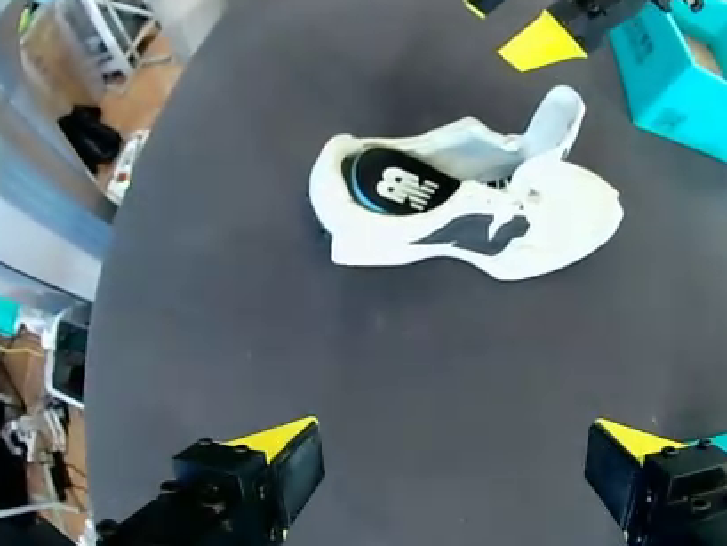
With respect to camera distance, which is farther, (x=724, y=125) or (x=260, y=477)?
(x=724, y=125)

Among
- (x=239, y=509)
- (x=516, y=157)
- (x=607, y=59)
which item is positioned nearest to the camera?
(x=239, y=509)

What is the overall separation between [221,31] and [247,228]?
1.224 ft

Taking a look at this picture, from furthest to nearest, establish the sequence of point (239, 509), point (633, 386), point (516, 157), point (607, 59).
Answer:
point (607, 59), point (633, 386), point (516, 157), point (239, 509)

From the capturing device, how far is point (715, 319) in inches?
11.65

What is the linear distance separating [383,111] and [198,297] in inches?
11.02

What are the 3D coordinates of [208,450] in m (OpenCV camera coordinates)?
(-0.039, 0.040, 0.076)

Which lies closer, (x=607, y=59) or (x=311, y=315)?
(x=311, y=315)

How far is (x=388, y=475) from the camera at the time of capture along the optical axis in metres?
0.295

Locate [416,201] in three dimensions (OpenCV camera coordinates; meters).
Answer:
(0.041, -0.057, 0.293)

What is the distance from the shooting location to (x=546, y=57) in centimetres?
15.0

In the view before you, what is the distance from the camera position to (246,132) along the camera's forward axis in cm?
40.7

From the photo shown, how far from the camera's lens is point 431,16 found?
17.72 inches

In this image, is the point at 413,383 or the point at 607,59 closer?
the point at 413,383

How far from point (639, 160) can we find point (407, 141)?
1.033 ft

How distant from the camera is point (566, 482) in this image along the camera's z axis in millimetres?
274

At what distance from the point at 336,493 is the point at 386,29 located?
555mm

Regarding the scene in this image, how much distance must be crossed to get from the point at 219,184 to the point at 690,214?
1.876ft

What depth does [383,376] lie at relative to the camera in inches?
12.59

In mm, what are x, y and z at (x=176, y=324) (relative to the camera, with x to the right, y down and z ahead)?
(-195, 49, 349)

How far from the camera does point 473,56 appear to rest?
420 millimetres

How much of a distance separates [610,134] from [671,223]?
138mm

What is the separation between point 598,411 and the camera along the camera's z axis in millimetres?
289
